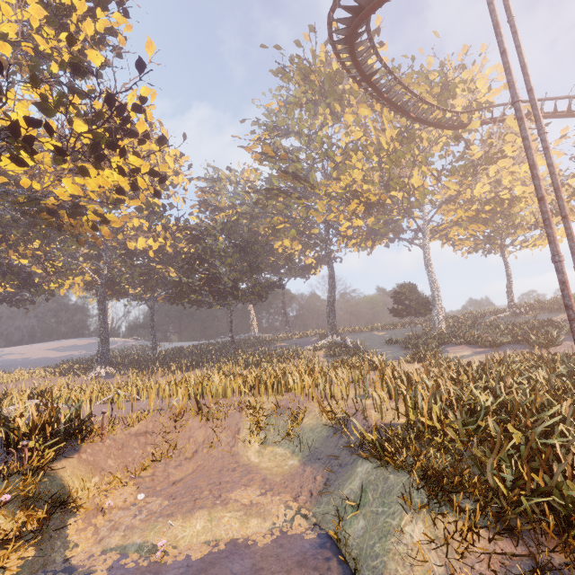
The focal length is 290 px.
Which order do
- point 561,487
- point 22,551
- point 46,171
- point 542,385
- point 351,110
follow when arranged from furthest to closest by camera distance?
1. point 351,110
2. point 46,171
3. point 542,385
4. point 22,551
5. point 561,487

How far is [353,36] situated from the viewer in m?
15.3

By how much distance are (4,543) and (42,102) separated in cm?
1745

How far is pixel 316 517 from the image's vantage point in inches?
267

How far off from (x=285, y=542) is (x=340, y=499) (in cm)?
158

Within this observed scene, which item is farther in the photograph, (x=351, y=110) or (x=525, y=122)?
(x=351, y=110)

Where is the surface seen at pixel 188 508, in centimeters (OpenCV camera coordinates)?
(-248, 551, 718)

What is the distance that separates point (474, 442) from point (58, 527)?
9670 mm

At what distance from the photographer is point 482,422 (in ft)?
23.2

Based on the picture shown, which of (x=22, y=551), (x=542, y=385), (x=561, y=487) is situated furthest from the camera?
(x=542, y=385)

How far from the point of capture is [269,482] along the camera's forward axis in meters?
8.17

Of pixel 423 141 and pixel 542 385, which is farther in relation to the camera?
pixel 423 141

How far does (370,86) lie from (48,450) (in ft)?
85.3

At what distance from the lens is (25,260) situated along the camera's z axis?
102ft

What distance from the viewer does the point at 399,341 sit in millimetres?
31922

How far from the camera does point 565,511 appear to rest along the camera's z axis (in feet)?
15.6

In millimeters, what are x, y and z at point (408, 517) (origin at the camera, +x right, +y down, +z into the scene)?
(2141, 4067, 5094)

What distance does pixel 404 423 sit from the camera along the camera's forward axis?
24.3ft

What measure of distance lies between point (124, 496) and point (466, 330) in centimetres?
3058

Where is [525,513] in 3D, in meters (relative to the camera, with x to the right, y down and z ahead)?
(3.94, 3.75, 4.77)

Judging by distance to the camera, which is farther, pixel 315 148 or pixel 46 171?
pixel 315 148

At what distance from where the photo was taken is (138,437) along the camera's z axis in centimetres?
995

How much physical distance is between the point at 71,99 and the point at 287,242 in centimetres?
3379
